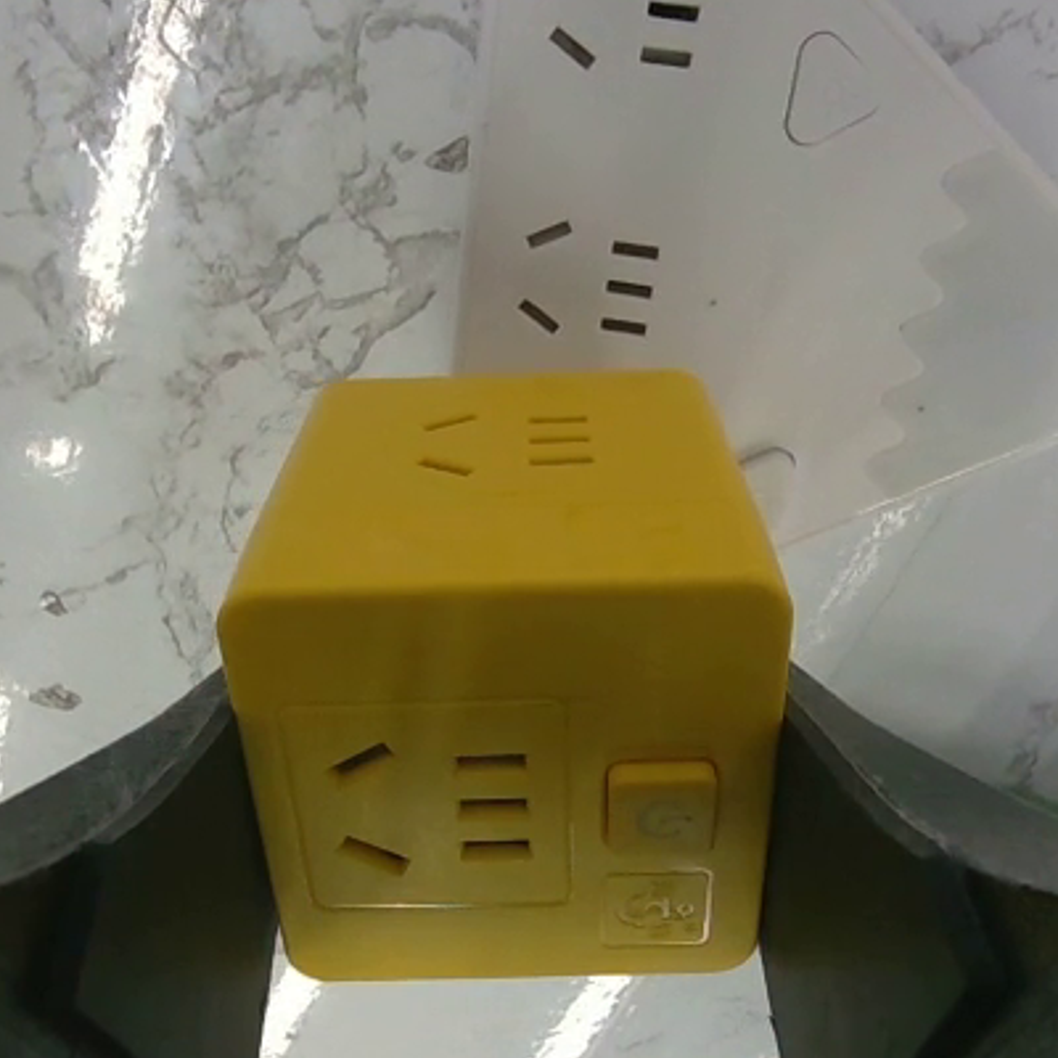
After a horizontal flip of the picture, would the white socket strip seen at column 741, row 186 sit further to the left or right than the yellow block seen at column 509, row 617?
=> left
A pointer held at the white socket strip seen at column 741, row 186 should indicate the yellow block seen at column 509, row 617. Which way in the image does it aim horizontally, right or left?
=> left
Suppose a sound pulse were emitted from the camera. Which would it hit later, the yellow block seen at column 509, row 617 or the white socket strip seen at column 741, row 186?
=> the white socket strip
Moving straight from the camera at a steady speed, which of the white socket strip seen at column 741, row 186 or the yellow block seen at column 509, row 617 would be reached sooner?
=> the yellow block
